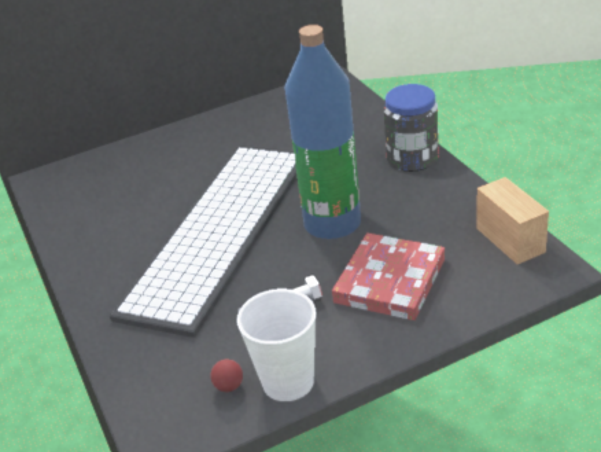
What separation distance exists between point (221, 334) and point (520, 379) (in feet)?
4.322

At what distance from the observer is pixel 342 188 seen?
48.87 inches

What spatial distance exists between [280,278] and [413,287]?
0.197m

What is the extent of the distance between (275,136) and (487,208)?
0.463 metres

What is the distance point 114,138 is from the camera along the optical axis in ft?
5.192

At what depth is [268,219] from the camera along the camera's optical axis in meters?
1.334

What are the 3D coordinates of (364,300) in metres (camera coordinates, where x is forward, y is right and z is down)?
(1.148, 0.085, 0.098)

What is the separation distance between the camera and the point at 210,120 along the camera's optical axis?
161.0 cm

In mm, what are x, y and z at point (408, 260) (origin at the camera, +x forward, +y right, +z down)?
(1195, 149, 47)

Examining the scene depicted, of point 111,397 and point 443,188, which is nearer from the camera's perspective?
point 111,397

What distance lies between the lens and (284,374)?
3.310 ft

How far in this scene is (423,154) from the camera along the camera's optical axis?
1.381 m

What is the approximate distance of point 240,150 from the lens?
1482 mm

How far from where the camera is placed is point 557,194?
2865 mm

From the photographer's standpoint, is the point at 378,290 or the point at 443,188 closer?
the point at 378,290

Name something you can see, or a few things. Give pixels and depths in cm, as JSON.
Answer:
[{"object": "jar", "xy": [410, 127], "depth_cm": 134.8}, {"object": "cup", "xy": [287, 357], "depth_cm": 98.9}, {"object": "keyboard", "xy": [209, 245], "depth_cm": 128.3}, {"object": "ball", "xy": [227, 375], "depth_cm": 104.5}]
